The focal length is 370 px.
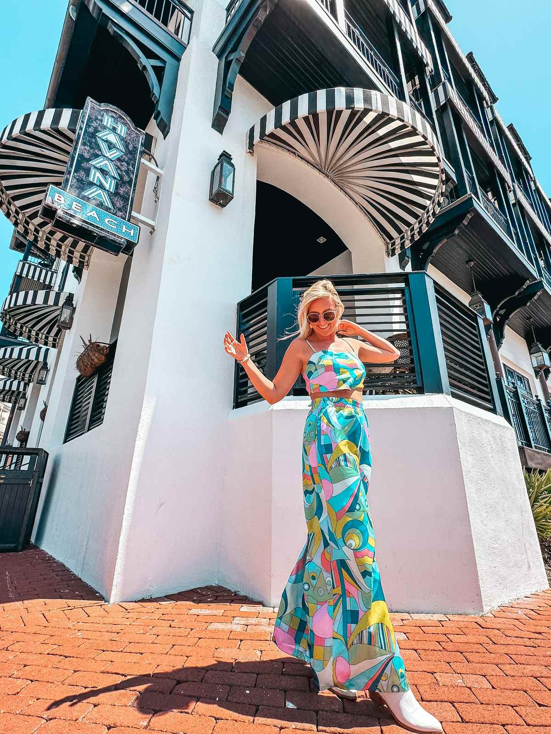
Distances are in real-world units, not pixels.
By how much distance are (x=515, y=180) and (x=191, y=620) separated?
602 inches

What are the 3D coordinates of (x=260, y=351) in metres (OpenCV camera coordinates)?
(-0.17, -0.17, 3.97)

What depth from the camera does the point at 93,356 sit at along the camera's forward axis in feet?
17.0

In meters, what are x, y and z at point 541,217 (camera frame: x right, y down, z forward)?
(10.11, -5.69, 13.96)

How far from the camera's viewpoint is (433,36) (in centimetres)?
902

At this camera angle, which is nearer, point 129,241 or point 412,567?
point 412,567

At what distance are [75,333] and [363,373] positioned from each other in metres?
6.37

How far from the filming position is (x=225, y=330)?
13.8ft

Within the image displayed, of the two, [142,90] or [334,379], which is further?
[142,90]

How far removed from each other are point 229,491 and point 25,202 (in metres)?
5.91

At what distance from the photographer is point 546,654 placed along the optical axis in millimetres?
2020

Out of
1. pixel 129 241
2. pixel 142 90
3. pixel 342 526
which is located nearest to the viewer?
pixel 342 526

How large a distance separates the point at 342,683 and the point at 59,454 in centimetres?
617

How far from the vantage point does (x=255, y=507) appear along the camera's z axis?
3.19 m

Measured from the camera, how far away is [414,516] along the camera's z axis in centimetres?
289

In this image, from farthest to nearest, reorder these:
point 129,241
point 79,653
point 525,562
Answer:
point 129,241, point 525,562, point 79,653

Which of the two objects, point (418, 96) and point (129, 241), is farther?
point (418, 96)

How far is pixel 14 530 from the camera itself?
18.4 ft

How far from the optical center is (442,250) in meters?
8.10

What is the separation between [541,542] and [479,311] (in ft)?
14.9

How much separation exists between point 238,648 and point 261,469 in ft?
4.49

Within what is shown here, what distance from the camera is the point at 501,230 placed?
7.86m

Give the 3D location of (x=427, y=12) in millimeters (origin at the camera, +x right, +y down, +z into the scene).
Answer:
(3833, -8959, 9266)
